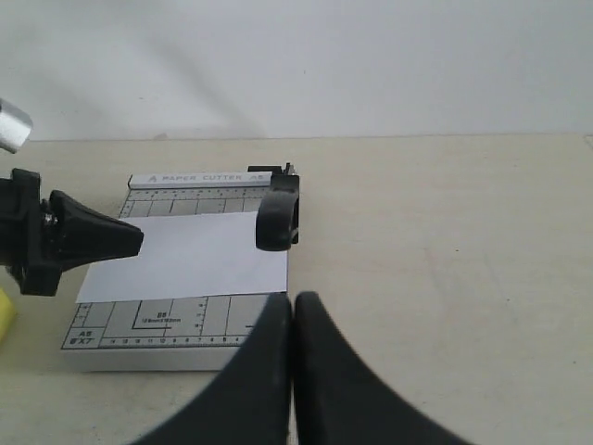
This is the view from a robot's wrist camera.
i need the depth for the spot at pixel (180, 56)
Roughly is fine.
Measured from the camera, the spot at pixel (180, 56) is 590 millimeters away.

How far from the camera would you say the spot at pixel (521, 214) is? Roughly is fine.
The spot at pixel (521, 214) appears at a camera distance of 526 millimeters.

The spot at pixel (542, 94) or the spot at pixel (251, 424), farther from camera?
Out of the spot at pixel (542, 94) and the spot at pixel (251, 424), the one further from the camera is the spot at pixel (542, 94).

Which is further off, the spot at pixel (56, 298) or the spot at pixel (491, 51)?
As for the spot at pixel (56, 298) and the spot at pixel (491, 51), the farther away is the spot at pixel (491, 51).

Is the separation between the spot at pixel (219, 401) and the camera under 100 millimeters?
Yes.

distance from the spot at pixel (251, 424) to the spot at pixel (219, 401)? Roughly is fine.
The spot at pixel (251, 424) and the spot at pixel (219, 401) are 9 millimeters apart.

